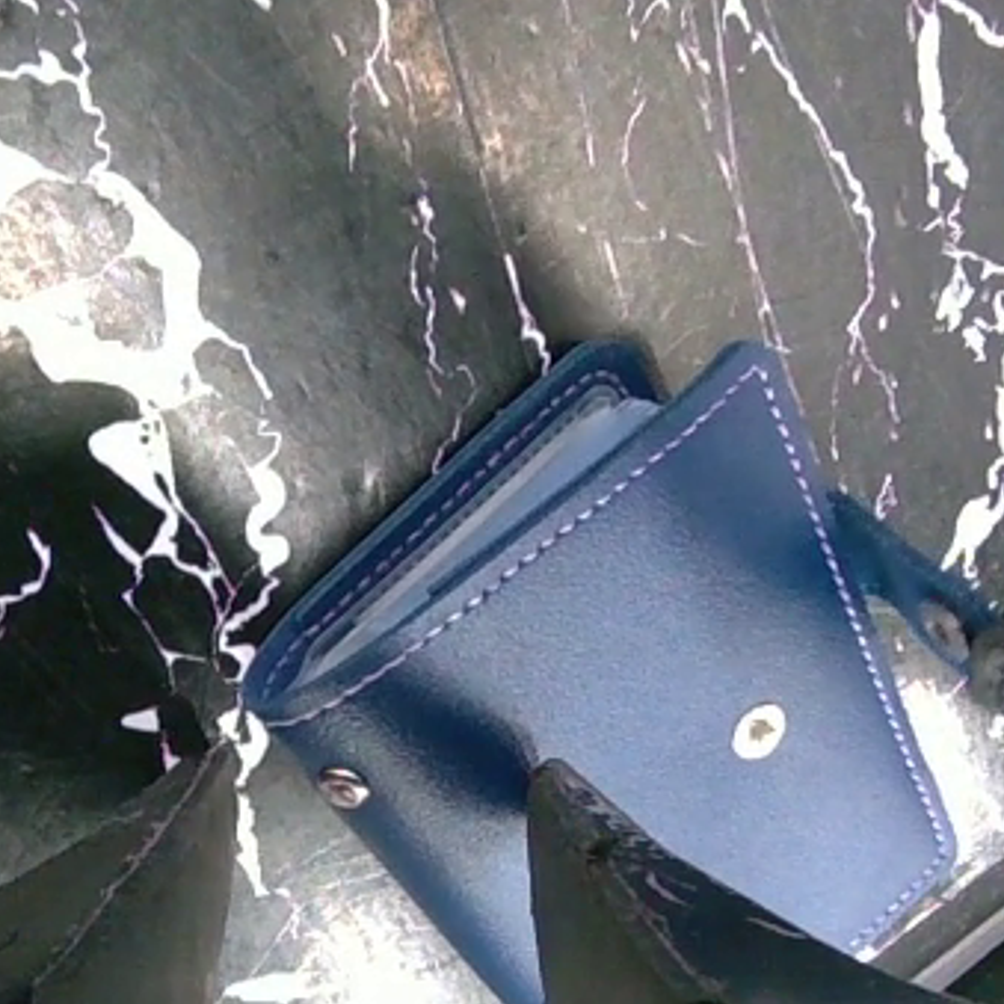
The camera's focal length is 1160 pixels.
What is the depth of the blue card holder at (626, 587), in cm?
16.3
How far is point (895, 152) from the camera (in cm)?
17.1
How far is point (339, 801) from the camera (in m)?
0.152
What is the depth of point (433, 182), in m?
0.141
